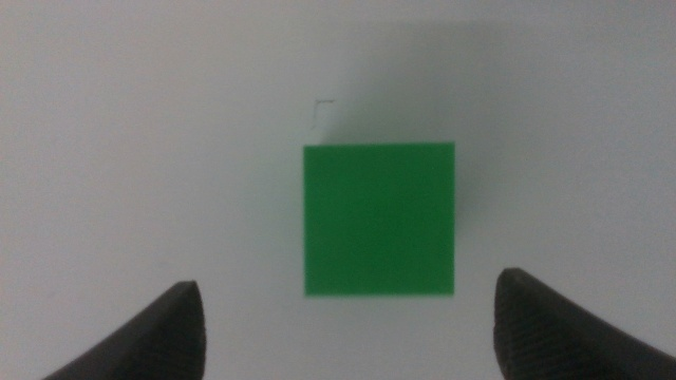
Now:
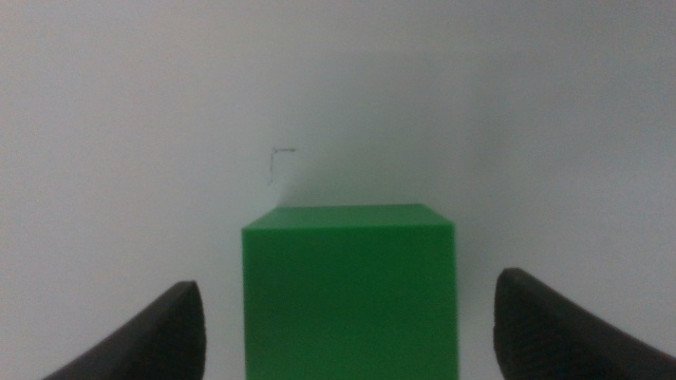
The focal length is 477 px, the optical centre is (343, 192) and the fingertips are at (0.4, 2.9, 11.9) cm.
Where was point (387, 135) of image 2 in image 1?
[405, 91]
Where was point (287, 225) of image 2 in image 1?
[336, 145]
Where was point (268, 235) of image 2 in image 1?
[323, 152]
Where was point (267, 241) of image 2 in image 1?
[323, 155]
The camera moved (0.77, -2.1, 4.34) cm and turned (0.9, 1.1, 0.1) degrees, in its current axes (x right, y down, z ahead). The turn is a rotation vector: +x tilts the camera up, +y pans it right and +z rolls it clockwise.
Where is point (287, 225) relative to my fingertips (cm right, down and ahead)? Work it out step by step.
In image 1: (336, 145)
Lens distortion: small
Without the rotation = (336, 145) rotated by (-0.9, -1.1, -0.1) degrees = (327, 153)
Shift in y = 153 − 225 = -72 px
Pixels from centre = 153 − 192 = -39 px
Depth = (focal length × move down − pixels from centre × move ahead) ÷ shift = (477 × (-2.1) − (-39) × 4.34) ÷ (-72) = (-1001.7 − (-169.26)) ÷ (-72) = -832.44 ÷ (-72) = 11.6 cm
Right of the camera = (x − centre x) × depth ÷ focal length = (287 − 343) × 11.6 ÷ 477 = -1.4 cm
Down from the camera = (y − centre y) × depth ÷ focal length = (225 − 192) × 11.6 ÷ 477 = 0.8 cm
Offset = (right, down, depth) − fingertips = (-1.4, 0.8, 11.6) − (0.4, 2.9, 11.9) = (-1.8, -2.1, -0.3) cm
Between the fingers? no
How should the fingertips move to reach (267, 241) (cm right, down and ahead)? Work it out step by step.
In image 1: (323, 155)
Lens distortion: small
Without the rotation = (323, 155) rotated by (-0.9, -1.1, -0.1) degrees = (314, 163)
Shift in y = 163 − 241 = -78 px
Pixels from centre = 163 − 192 = -29 px
Depth = (focal length × move down − pixels from centre × move ahead) ÷ shift = (477 × (-2.1) − (-29) × 4.34) ÷ (-78) = (-1001.7 − (-125.86)) ÷ (-78) = -875.84 ÷ (-78) = 11.2 cm
Right of the camera = (x − centre x) × depth ÷ focal length = (267 − 343) × 11.2 ÷ 477 = -1.8 cm
Down from the camera = (y − centre y) × depth ÷ focal length = (241 − 192) × 11.2 ÷ 477 = 1.2 cm
Offset = (right, down, depth) − fingertips = (-1.8, 1.2, 11.2) − (0.4, 2.9, 11.9) = (-2.2, -1.7, -0.7) cm
Between the fingers? no
